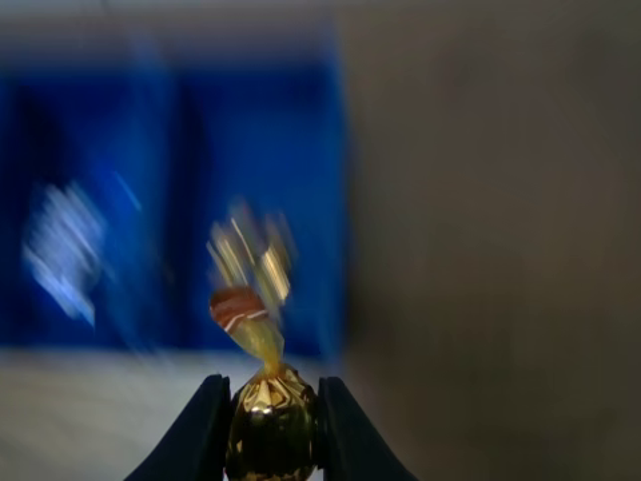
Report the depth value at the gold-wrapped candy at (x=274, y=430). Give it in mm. 76
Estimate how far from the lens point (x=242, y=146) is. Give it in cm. 28.9
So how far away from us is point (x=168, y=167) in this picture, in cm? 22.7
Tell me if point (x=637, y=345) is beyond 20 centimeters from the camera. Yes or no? Yes.
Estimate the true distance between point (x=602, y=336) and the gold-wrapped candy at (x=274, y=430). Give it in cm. 25.3
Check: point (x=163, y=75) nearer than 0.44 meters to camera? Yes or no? Yes.
